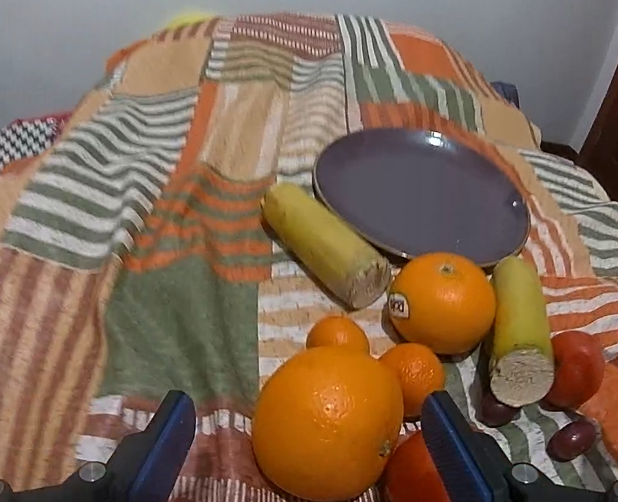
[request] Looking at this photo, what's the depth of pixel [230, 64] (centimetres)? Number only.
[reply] 45.9
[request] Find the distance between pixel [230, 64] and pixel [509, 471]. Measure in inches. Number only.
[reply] 20.4
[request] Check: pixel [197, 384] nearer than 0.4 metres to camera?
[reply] yes
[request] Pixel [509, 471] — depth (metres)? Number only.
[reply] 0.064
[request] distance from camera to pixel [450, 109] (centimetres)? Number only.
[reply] 48.7
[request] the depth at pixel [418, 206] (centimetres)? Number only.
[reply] 31.1
